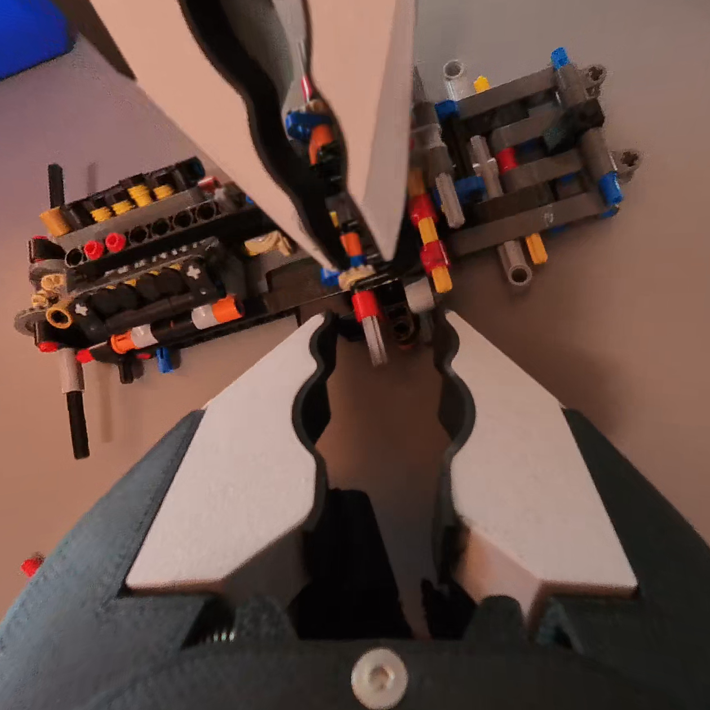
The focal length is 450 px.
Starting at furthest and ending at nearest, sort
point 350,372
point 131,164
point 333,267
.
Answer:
point 131,164
point 350,372
point 333,267

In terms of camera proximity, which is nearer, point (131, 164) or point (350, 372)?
point (350, 372)

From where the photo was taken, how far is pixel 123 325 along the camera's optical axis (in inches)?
6.13

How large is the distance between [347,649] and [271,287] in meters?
0.129

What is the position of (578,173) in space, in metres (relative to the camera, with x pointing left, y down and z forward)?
(-0.072, -0.058, 0.141)

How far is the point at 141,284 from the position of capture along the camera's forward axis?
14.6cm

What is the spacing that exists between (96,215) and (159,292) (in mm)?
39

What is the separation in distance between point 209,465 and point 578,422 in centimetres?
7.0

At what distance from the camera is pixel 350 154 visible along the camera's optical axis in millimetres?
105

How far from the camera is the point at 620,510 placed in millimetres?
69

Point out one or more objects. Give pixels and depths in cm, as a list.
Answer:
- grey frame assembly (534, 173): 14.1 cm
- long black-grey gear assembly (136, 261): 15.7 cm

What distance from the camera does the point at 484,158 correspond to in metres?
0.145

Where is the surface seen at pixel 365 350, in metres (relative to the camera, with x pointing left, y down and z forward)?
(-0.005, -0.001, 0.157)

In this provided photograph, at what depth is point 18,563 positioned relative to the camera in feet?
0.569

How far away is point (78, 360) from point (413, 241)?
4.93 inches

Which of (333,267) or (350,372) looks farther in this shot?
(350,372)

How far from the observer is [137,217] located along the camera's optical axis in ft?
0.522

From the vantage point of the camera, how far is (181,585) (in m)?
0.063
